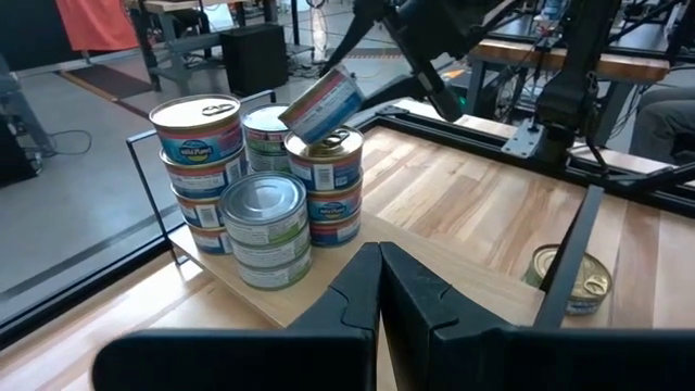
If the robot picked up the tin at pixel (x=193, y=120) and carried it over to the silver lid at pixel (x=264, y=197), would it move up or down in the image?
down

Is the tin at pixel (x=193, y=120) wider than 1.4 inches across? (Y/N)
Y

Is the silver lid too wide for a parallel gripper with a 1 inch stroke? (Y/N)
Y

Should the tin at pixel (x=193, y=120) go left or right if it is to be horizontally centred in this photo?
right

